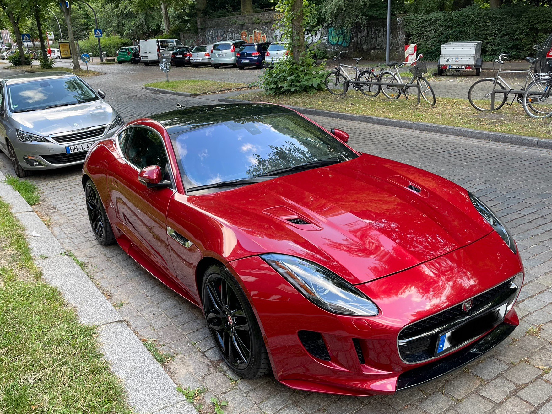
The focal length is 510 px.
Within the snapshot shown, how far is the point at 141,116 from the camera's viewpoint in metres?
13.6

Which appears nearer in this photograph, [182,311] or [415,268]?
[415,268]

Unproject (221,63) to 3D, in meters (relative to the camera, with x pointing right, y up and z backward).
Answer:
(-3.45, 9.14, -31.92)

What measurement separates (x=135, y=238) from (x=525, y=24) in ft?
79.9

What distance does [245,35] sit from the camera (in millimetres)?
39684

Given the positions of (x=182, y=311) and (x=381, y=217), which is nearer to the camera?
(x=381, y=217)

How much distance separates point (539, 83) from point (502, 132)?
1958 millimetres

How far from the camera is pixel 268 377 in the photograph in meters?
3.13

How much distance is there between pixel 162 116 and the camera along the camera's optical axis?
4551 mm

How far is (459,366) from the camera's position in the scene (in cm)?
266

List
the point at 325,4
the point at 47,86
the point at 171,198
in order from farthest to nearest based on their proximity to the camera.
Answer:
the point at 325,4 → the point at 47,86 → the point at 171,198

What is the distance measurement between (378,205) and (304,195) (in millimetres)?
476

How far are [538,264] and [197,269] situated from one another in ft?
9.50

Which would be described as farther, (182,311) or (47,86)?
(47,86)

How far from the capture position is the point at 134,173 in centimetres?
423

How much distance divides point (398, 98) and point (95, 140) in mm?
8571

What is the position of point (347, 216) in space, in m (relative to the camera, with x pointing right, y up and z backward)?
(0.43, -0.06, -3.07)

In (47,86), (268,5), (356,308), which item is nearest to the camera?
(356,308)

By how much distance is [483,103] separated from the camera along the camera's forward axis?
12.1 m

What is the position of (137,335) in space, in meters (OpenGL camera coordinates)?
(-0.99, -0.92, -3.63)

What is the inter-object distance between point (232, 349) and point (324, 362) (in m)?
0.74

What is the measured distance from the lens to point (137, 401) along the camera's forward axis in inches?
110

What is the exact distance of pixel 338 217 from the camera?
3.06m
